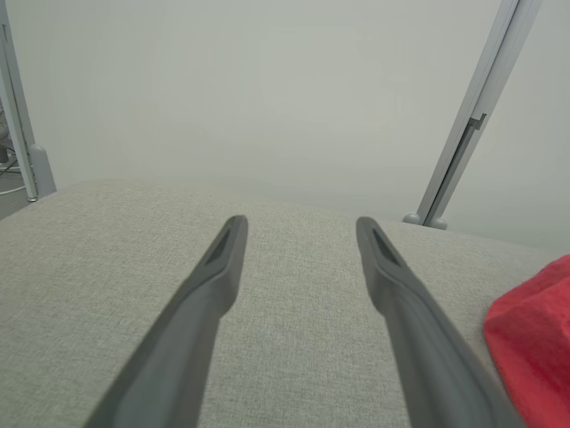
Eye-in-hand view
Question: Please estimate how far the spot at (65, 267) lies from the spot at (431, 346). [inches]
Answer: 12.1 inches

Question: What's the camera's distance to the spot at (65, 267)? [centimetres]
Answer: 26.8 centimetres

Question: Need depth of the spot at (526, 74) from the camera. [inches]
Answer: 20.1 inches

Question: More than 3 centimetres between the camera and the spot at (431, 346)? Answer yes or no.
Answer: Yes

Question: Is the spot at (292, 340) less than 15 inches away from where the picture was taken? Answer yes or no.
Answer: Yes

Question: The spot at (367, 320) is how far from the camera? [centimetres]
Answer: 24.2 centimetres

